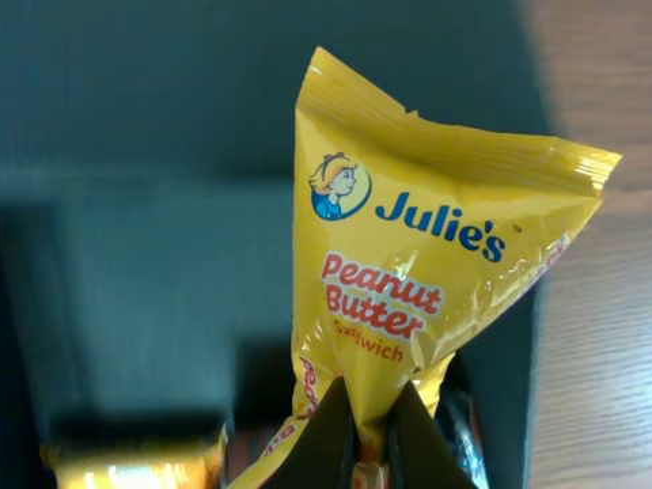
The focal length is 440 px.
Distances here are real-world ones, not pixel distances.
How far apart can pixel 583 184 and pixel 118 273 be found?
0.599 feet

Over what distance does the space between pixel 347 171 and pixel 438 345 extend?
0.116 ft

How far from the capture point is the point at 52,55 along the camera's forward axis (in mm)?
179

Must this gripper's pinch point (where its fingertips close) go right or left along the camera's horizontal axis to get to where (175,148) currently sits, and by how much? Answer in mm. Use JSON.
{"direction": "left", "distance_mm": 71}

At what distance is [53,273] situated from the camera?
0.636ft

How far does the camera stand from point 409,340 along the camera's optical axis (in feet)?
0.249

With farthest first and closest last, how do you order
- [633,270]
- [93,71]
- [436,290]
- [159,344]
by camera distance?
[633,270] > [159,344] > [93,71] > [436,290]

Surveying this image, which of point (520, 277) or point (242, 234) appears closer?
point (520, 277)

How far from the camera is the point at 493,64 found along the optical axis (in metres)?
0.204

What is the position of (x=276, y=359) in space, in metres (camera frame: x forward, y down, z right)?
(0.216, 0.055, -0.023)

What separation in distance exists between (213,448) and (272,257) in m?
0.089

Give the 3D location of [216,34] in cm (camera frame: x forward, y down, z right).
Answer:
(18.6, -8.6, -4.4)

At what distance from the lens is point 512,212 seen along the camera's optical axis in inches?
2.99

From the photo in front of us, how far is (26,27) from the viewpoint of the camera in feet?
0.580

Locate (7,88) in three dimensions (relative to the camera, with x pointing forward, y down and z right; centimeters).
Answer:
(18.0, -5.9, -12.1)

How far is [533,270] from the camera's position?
7.7 centimetres

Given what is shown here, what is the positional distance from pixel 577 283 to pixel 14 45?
28.2cm

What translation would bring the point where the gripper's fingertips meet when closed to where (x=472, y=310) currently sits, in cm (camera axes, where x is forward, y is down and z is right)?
(-1.8, -2.2, 1.8)

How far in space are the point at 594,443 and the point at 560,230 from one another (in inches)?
10.06

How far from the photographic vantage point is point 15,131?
183mm

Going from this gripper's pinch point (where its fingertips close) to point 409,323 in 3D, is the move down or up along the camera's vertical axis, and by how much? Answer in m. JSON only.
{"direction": "up", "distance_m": 0.020}

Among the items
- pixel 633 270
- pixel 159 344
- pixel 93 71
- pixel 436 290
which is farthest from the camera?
pixel 633 270

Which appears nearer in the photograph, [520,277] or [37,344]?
[520,277]

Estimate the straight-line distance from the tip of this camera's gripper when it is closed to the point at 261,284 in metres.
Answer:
0.119

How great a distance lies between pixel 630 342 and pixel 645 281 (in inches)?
1.51

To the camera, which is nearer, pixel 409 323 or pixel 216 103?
pixel 409 323

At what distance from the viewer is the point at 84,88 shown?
0.183 metres
